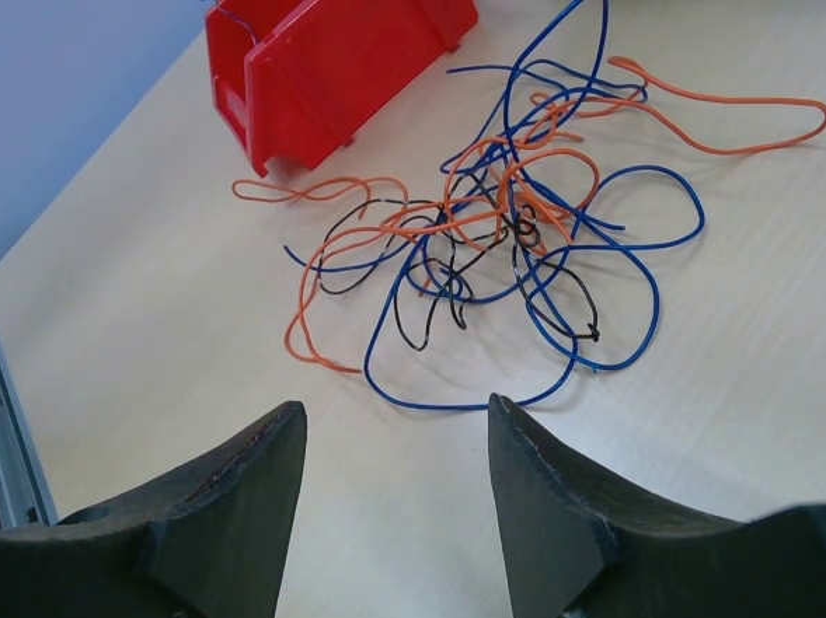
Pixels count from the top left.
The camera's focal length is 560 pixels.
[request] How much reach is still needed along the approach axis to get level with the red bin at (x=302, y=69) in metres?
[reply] 0.237 m ahead.
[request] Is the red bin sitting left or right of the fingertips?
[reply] Looks like left.
